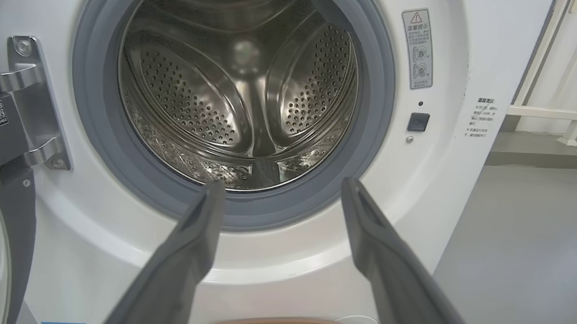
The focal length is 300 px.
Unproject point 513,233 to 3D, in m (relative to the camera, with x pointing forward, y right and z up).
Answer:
(0.975, 0.737, -0.236)

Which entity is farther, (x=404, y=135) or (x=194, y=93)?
(x=194, y=93)

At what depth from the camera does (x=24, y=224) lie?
28.6 cm

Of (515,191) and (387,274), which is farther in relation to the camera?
(515,191)

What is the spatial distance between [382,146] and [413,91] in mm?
74

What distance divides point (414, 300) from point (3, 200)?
343 millimetres

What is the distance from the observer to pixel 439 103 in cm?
35.2

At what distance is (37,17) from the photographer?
0.266 m

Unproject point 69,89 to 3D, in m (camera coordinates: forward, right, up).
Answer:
(0.301, -0.226, 0.075)

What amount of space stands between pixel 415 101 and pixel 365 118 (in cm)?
6.1

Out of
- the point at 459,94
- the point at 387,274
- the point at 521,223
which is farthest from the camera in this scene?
the point at 521,223

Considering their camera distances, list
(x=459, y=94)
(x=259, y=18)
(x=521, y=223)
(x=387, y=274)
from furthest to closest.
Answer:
(x=521, y=223)
(x=259, y=18)
(x=459, y=94)
(x=387, y=274)

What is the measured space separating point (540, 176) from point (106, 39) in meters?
1.709

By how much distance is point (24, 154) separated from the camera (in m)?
0.284

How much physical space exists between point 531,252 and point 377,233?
1123 mm

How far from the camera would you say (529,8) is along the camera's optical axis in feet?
0.966

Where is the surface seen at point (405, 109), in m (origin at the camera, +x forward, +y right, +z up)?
(0.353, 0.137, 0.061)

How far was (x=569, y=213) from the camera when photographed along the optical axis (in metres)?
1.104

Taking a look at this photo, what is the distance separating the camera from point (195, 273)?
0.265 feet

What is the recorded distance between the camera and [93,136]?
0.322m

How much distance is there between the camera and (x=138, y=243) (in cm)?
40.0

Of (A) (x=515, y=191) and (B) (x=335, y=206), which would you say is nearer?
(B) (x=335, y=206)

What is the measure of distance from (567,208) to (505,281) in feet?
2.014
